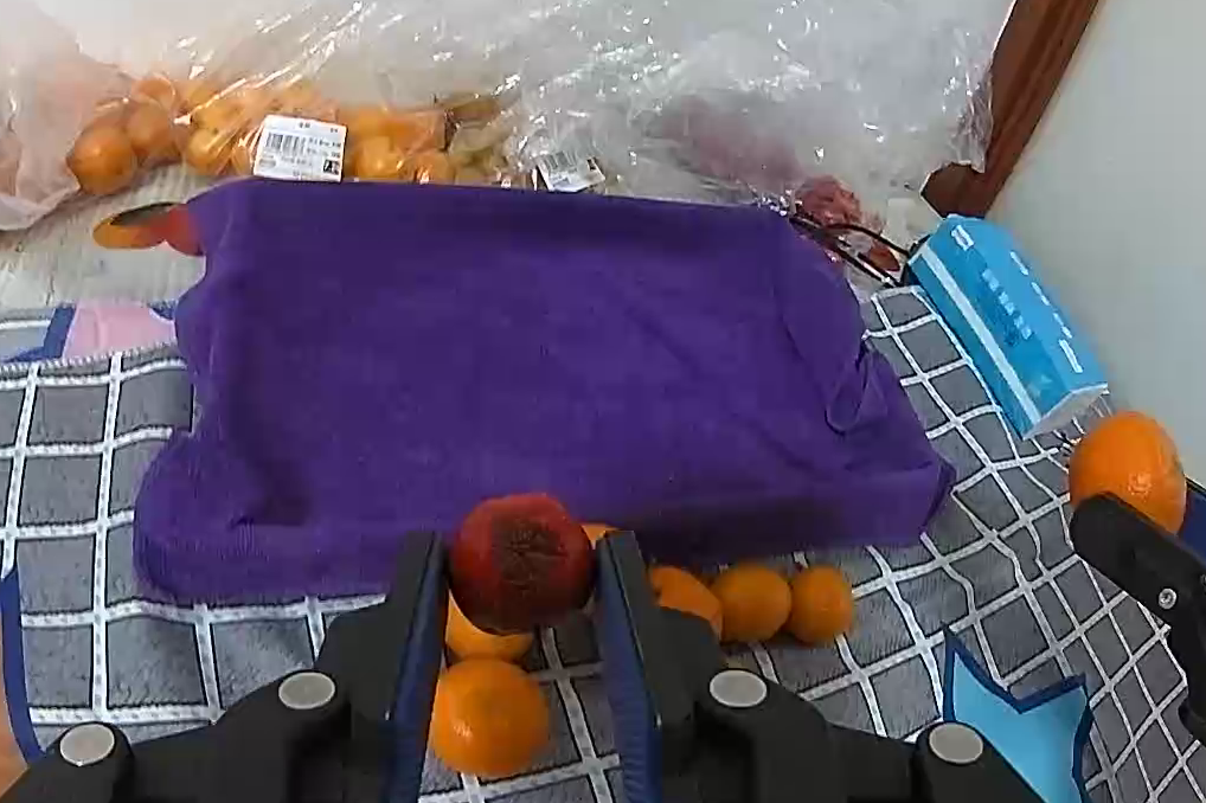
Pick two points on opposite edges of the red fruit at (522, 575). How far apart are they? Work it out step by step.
True span ≈ 2.1 cm
Edge pixels: (511, 496), (530, 629)
Apparent span = sqrt((530 - 511)^2 + (629 - 496)^2) = 134 px
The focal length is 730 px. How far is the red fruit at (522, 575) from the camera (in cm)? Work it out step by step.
Distance = focal length * true span / apparent span = 730 * 2.1 / 134 = 11.4 cm
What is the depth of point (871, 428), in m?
0.350
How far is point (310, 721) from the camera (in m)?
0.068
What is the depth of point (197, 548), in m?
0.220
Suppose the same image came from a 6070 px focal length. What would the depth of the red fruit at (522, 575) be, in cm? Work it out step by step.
Distance = focal length * true span / apparent span = 6070 * 2.1 / 134 = 95.1 cm
